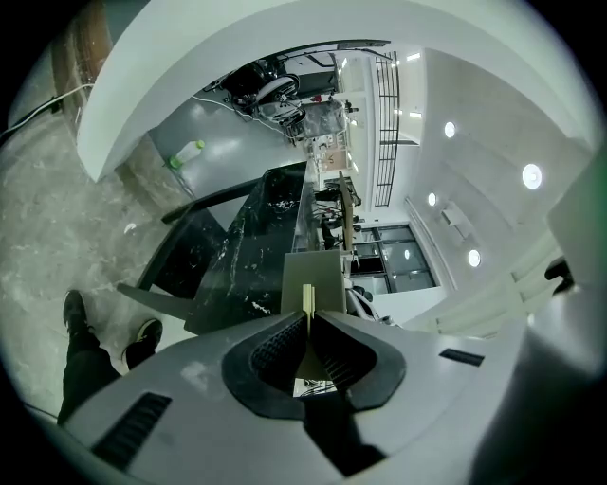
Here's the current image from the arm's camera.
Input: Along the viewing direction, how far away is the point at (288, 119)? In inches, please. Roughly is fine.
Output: 69 in
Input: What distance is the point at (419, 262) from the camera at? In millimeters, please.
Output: 5287 mm
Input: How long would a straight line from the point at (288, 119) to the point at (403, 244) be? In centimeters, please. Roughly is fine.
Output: 673 cm
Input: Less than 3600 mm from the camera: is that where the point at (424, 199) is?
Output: no
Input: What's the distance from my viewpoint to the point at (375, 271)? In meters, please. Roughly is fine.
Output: 5.55 m
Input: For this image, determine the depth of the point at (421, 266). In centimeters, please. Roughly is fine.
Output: 516 cm
